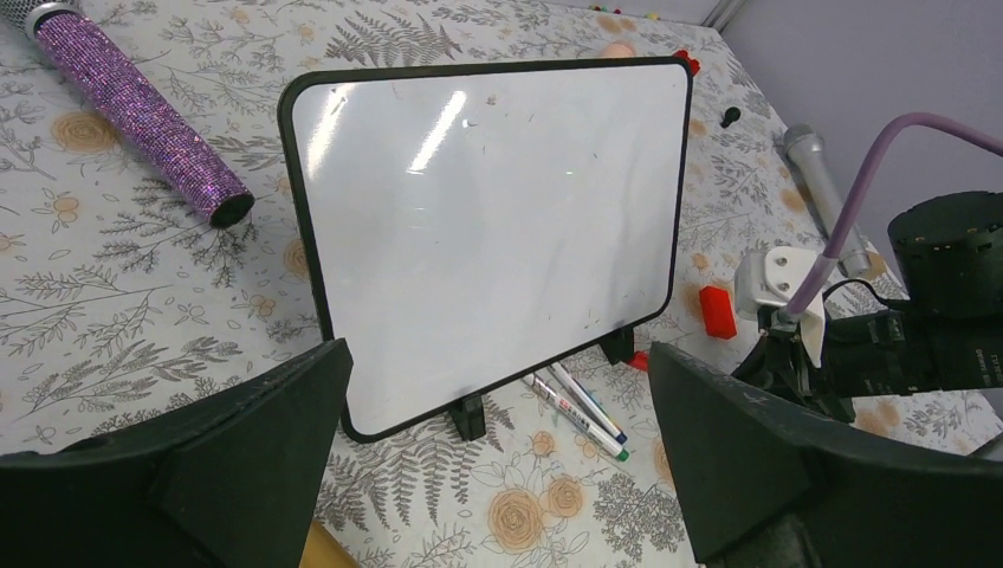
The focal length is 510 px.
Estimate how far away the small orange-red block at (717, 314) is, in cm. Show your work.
True size ≈ 5.4 cm
Endpoints: (712, 286), (722, 339)
Size in pixels = √((722 − 712)² + (339 − 286)²) = 54 px
Distance = focal length × true size ÷ size in pixels = 510 × 5.4 ÷ 54 = 51.0 cm
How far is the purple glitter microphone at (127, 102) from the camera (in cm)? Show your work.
True size ≈ 3.8 cm
Endpoints: (110, 120), (149, 81)
Size in pixels = √((149 − 110)² + (120 − 81)²) = 55 px
Distance = focal length × true size ÷ size in pixels = 510 × 3.8 ÷ 55 = 35.2 cm
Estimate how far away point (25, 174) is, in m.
0.333
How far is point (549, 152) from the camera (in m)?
0.320
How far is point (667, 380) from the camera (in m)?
0.131
